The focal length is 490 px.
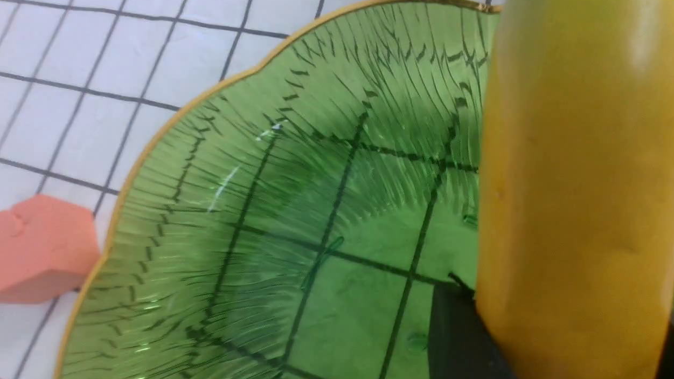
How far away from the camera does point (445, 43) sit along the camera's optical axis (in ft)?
0.633

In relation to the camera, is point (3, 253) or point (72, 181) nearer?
point (3, 253)

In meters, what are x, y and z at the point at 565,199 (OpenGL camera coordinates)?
(0.032, -0.001, -0.069)

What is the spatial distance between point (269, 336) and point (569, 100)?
173mm

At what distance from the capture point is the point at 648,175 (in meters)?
0.066

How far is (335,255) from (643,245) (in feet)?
0.493

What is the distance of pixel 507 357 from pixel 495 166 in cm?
3.4

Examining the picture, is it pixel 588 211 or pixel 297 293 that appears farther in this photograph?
pixel 297 293

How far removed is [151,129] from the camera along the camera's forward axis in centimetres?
26.6

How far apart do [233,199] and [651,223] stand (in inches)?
7.03

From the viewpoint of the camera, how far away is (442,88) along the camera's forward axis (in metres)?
0.201

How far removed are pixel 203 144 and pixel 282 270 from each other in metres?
0.065

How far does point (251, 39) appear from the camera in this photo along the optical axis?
26.8 cm

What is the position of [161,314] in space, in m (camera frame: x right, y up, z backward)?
(-0.074, -0.053, -0.207)

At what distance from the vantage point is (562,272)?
2.88 inches

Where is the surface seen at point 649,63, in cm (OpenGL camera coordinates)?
(3.9, 1.6, -6.1)

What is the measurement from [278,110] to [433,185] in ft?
0.246

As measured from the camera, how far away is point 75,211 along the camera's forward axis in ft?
0.782

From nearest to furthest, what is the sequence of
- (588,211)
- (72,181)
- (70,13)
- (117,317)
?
(588,211) → (117,317) → (72,181) → (70,13)

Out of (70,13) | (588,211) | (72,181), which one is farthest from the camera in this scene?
(70,13)

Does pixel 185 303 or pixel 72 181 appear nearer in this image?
pixel 185 303

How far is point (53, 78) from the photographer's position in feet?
0.977

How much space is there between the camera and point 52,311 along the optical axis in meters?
0.241
